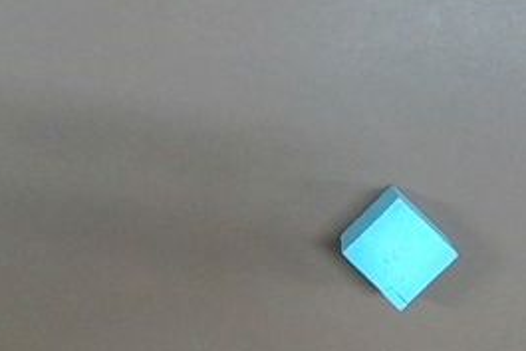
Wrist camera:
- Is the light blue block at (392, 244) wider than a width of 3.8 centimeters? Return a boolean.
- true
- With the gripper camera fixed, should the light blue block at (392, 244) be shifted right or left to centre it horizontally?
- left
